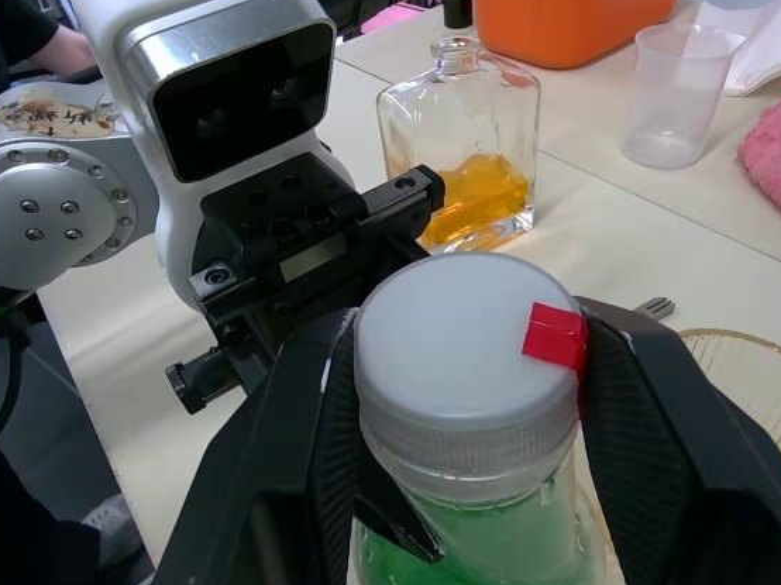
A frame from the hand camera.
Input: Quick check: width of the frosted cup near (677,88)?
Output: 6.1 cm.
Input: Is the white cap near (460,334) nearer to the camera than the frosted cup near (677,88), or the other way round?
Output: The white cap.
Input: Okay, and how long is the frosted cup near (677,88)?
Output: 10.9 cm.
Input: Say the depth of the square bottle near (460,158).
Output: 34.8 cm.
